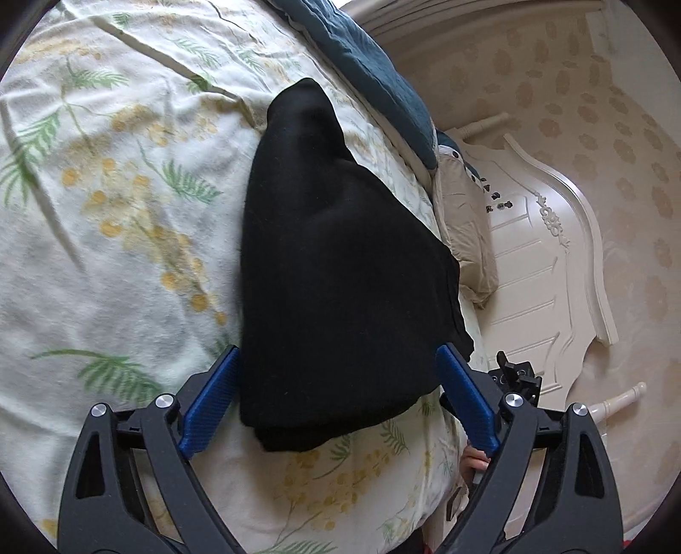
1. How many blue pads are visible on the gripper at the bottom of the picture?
There are two blue pads visible on the gripper.
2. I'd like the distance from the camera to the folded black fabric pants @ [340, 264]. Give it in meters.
0.145 m
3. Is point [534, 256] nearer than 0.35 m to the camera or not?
no
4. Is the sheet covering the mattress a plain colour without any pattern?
No, the sheet is printed with a plant pattern.
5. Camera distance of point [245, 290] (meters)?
0.122 m
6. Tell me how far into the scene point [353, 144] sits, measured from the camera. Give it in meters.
0.380 m
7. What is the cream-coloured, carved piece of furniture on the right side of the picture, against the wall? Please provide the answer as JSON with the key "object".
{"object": "headboard"}
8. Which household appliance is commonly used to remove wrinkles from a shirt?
A clothes iron
